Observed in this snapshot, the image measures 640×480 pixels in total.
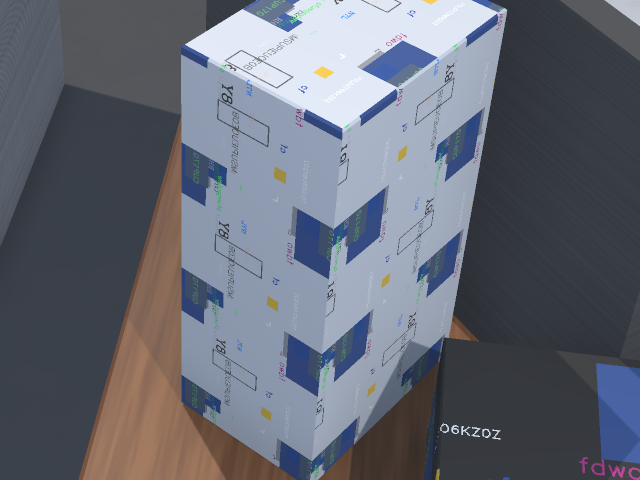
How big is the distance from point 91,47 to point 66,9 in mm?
105

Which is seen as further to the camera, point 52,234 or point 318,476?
point 52,234

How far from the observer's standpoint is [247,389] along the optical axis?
0.53 metres

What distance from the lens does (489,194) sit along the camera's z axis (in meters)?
0.55

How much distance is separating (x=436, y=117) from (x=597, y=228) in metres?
0.08

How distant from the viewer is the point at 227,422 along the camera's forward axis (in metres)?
0.55

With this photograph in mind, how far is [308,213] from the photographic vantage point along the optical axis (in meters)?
0.45

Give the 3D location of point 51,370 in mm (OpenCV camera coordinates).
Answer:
(-297, 145, 1588)

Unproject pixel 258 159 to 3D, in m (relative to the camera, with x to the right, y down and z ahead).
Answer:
(-0.019, -0.025, 0.452)

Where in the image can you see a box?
(326, 211)

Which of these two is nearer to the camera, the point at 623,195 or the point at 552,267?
the point at 623,195

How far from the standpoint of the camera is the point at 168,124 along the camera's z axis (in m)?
1.93

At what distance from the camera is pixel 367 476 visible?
0.54 m

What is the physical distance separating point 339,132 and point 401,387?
17.0cm

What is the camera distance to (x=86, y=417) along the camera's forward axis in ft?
5.06

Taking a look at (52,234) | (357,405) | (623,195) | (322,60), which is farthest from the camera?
(52,234)

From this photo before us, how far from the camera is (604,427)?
0.49m

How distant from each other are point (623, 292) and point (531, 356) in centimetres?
4.0
